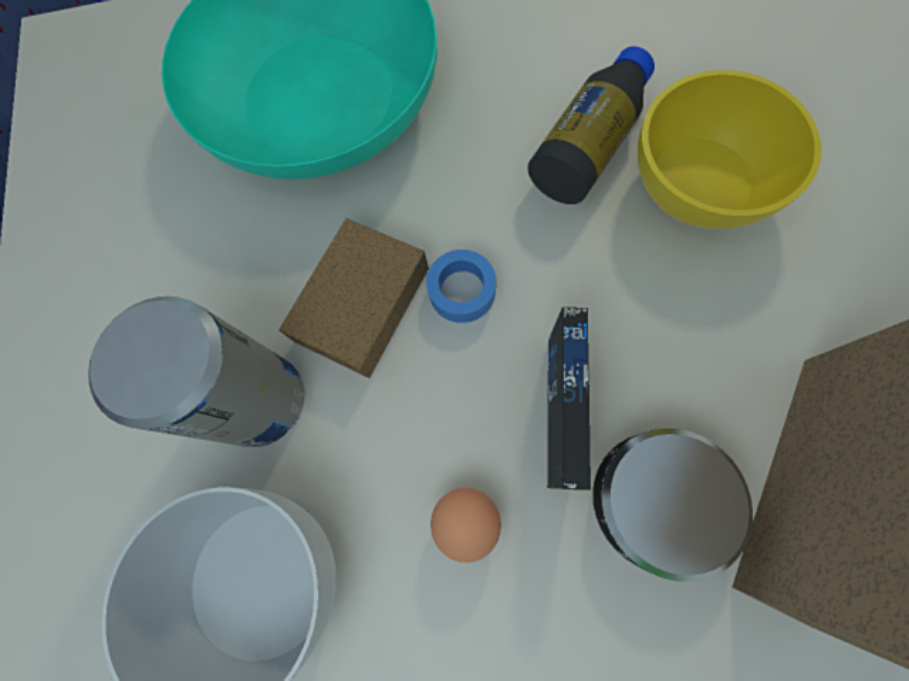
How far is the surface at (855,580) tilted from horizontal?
approximately 90 deg
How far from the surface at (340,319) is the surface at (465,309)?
approximately 85 millimetres
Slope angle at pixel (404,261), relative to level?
approximately 0 deg
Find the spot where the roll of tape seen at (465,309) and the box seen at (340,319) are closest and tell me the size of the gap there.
approximately 6 millimetres
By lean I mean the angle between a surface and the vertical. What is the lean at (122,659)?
approximately 1 deg
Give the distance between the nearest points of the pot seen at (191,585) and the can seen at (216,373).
approximately 27 millimetres
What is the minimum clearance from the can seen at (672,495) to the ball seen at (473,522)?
approximately 60 millimetres
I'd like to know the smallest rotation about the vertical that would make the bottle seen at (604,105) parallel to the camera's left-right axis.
approximately 57 deg
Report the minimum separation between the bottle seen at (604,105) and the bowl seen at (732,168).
approximately 11 millimetres
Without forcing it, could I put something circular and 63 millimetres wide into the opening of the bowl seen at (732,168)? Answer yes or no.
yes
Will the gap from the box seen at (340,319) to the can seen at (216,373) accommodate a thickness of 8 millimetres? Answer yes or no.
yes
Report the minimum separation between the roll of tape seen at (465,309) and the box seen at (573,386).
approximately 47 millimetres
